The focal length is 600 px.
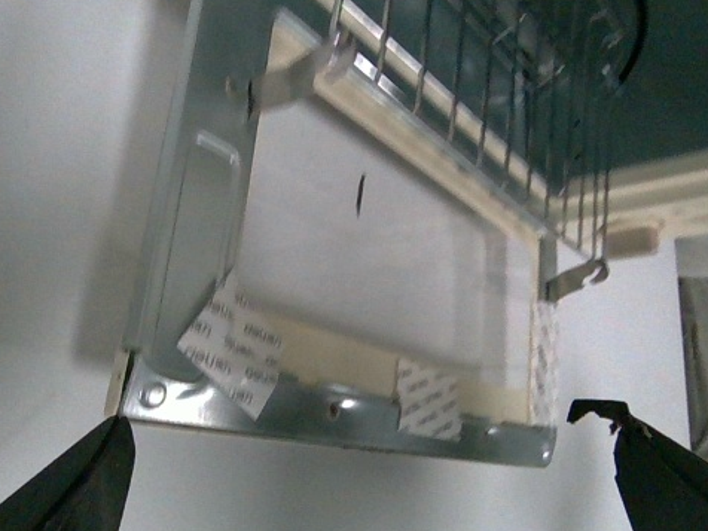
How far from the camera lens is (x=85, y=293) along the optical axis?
174 millimetres

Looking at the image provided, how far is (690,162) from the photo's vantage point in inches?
13.19

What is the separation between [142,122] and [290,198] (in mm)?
70

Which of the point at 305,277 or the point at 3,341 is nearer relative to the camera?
the point at 3,341

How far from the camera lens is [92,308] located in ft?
0.575

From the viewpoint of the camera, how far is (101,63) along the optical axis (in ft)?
0.626

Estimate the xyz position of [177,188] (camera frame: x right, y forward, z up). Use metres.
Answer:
(-0.047, 0.157, 0.021)

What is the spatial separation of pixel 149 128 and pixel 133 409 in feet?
0.343

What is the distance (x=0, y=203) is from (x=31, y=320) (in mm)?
34

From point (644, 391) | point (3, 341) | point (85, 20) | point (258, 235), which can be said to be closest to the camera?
point (3, 341)

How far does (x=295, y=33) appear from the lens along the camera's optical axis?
0.665ft

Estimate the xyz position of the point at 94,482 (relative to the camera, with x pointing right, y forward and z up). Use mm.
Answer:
(-37, 80, -31)

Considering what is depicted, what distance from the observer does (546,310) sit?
34.8cm

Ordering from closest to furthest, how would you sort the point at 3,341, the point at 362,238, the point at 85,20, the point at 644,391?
the point at 3,341 → the point at 85,20 → the point at 362,238 → the point at 644,391

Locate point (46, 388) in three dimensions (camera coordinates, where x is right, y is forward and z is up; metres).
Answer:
(-0.087, 0.161, -0.035)

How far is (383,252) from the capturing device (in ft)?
0.974

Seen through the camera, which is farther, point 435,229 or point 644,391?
point 644,391

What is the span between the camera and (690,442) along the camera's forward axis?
0.814m

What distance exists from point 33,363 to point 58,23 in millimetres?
106

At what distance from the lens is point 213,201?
166 mm

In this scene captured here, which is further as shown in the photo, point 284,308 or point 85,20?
point 284,308

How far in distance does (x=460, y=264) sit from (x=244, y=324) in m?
0.212

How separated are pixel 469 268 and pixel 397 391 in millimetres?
158
